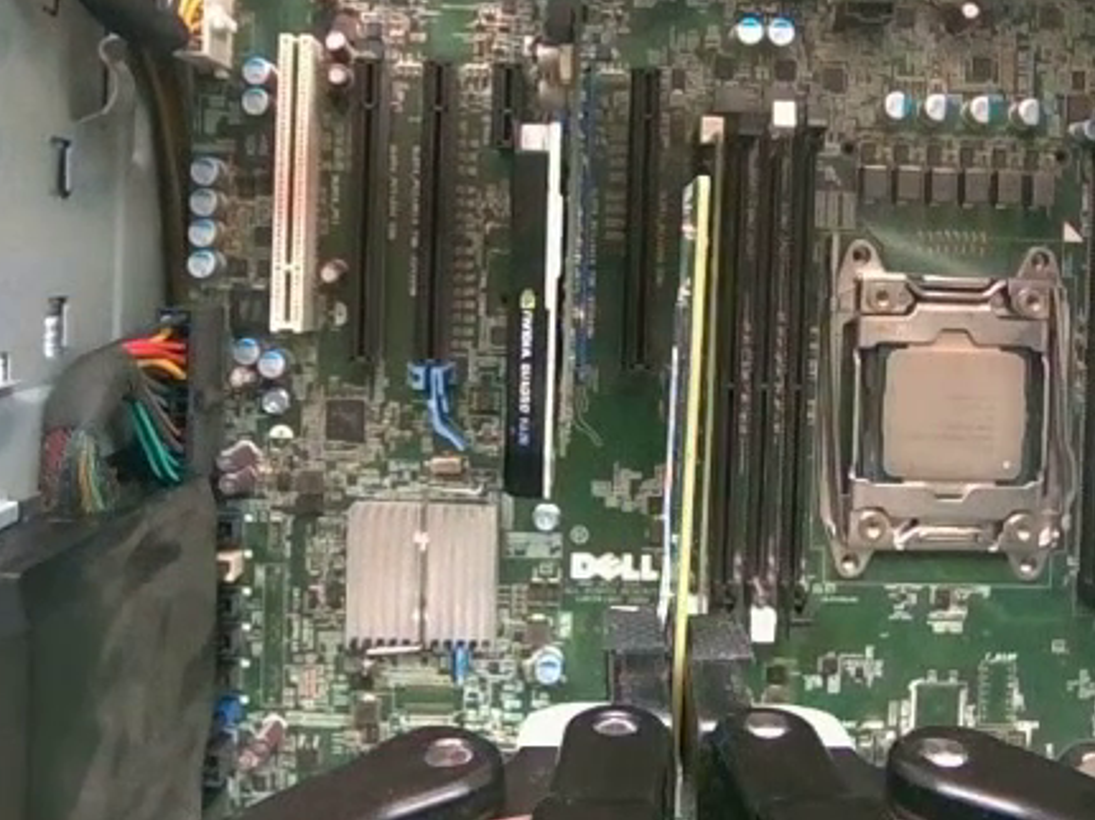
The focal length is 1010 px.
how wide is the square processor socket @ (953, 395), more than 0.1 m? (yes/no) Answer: no
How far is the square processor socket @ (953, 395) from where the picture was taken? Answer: 0.303 m
